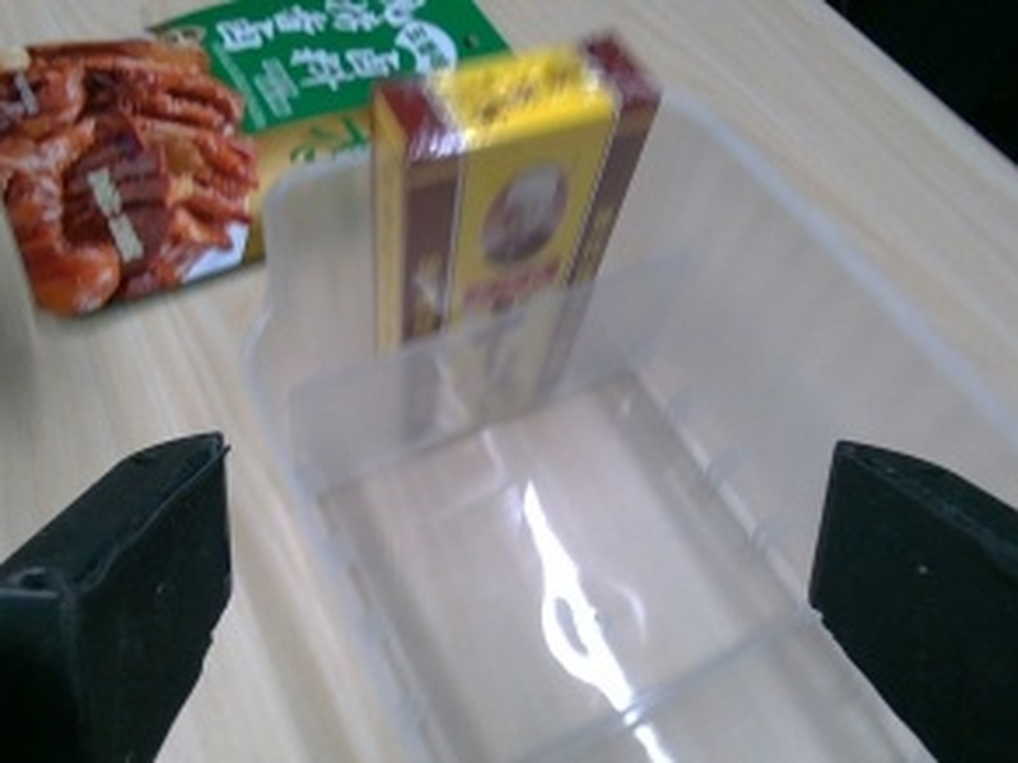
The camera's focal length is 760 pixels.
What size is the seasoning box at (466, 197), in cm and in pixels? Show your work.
Physical size: about 6.2 cm
Edge pixels: (375, 216), (635, 163)
Size in pixels = sqrt((635 - 375)^2 + (216 - 163)^2) = 265 px
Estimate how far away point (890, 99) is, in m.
0.377
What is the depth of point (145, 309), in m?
0.278
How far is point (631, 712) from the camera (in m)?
0.217
